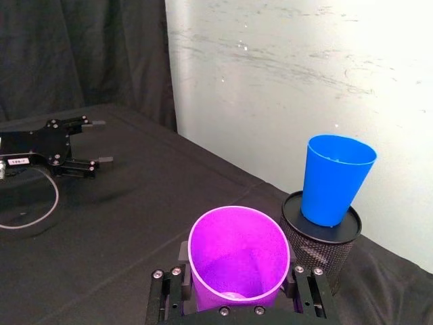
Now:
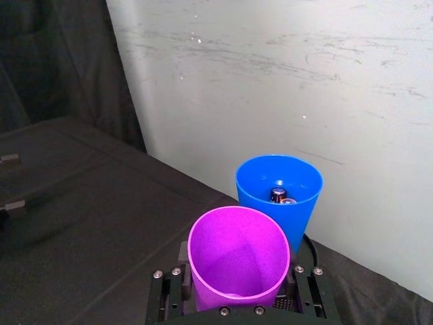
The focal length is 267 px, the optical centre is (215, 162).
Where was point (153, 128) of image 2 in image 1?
[187, 125]
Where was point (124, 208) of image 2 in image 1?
[177, 182]
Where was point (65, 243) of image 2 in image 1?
[129, 202]
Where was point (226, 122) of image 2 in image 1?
[260, 125]
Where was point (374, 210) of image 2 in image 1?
[394, 218]
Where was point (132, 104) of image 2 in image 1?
[172, 100]
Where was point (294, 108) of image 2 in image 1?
[328, 117]
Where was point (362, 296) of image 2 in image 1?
[387, 271]
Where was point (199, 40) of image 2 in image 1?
[245, 48]
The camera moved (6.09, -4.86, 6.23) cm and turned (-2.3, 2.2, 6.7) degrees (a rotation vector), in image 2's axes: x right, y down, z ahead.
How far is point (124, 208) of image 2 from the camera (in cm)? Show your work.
In image 1: (177, 182)
Lens distortion: small
Corrected for the turn = (177, 182) rotated by (2.3, -2.2, -6.7) degrees = (169, 176)
Parallax in x = 169 − 124 = 45 px
Pixels from centre = 169 − 215 = -46 px
Depth = (focal length × move right − pixels from centre × move ahead) ÷ parallax = (267 × 6.09 − (-46) × 6.23) ÷ 45 = (1626.03 − (-286.58)) ÷ 45 = 1912.61 ÷ 45 = 42.5 cm
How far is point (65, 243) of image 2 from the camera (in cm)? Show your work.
In image 1: (129, 202)
Lens distortion: small
Corrected for the turn = (129, 202) rotated by (2.3, -2.2, -6.7) degrees = (123, 202)
Parallax in x = 123 − 65 = 58 px
Pixels from centre = 123 − 215 = -92 px
Depth = (focal length × move right − pixels from centre × move ahead) ÷ parallax = (267 × 6.09 − (-92) × 6.23) ÷ 58 = (1626.03 − (-573.16)) ÷ 58 = 2199.19 ÷ 58 = 37.9 cm
